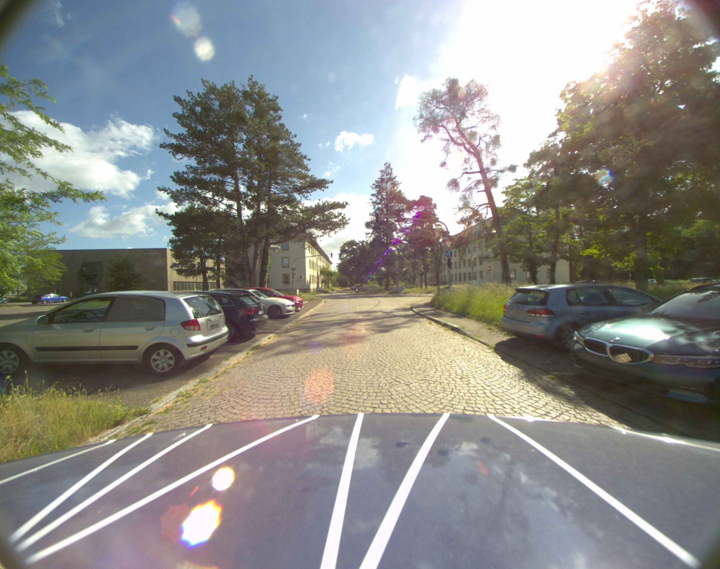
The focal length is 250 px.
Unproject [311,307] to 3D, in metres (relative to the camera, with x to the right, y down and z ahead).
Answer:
(-3.73, 1.55, 18.97)

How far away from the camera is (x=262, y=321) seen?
800 centimetres

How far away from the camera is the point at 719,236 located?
6194cm

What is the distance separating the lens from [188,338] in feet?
15.3

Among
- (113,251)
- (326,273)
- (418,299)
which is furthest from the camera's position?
(326,273)

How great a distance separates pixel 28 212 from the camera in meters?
5.78

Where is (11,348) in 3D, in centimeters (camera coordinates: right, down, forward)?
(-579, 101, 418)

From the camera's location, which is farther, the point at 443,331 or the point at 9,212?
the point at 443,331

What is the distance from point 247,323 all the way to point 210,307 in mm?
1626

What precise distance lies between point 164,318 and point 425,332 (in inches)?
279

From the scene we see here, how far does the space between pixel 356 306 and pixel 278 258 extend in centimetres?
3809

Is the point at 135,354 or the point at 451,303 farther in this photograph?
the point at 451,303

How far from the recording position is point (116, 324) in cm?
442

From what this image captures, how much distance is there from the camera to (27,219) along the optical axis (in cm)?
573

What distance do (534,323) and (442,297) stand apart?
32.0 ft

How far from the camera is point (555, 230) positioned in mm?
21454

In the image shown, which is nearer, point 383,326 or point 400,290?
point 383,326

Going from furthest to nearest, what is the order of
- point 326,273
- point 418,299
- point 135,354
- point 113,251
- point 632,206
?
1. point 326,273
2. point 113,251
3. point 418,299
4. point 632,206
5. point 135,354

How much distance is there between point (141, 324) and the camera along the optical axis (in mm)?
4420

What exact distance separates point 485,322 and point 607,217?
773 inches

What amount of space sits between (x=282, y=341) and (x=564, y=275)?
65945mm

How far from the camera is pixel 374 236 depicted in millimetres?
49806

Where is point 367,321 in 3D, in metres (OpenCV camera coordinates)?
(0.25, 1.53, 11.50)
